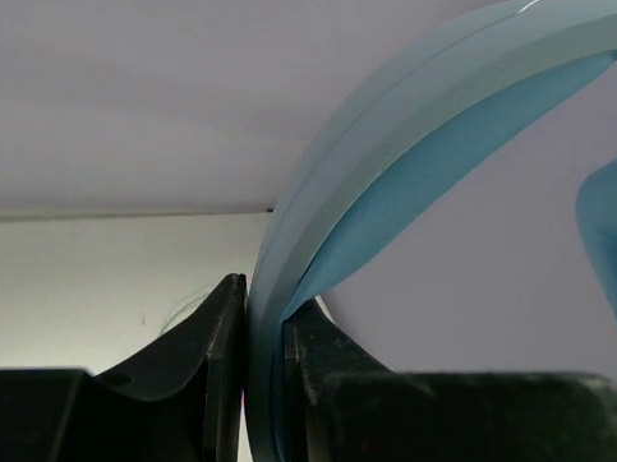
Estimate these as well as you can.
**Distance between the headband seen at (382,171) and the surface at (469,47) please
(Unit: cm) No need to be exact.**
3 cm

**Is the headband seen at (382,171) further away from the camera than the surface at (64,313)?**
No

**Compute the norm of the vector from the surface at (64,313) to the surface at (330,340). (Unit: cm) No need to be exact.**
68 cm

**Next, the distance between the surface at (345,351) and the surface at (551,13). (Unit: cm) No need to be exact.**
8 cm

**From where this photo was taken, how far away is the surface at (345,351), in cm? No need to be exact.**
9 cm

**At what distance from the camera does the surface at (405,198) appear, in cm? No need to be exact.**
11 cm

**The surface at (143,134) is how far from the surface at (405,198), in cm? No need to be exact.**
67 cm

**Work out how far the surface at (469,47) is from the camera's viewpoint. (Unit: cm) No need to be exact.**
10 cm

